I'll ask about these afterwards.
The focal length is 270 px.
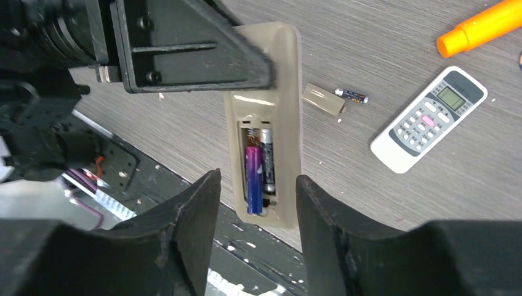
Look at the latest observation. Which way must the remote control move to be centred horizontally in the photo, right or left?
Left
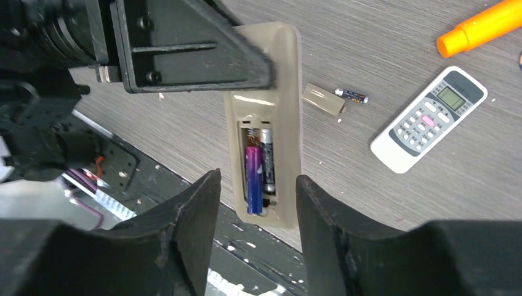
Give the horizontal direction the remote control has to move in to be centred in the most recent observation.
Left
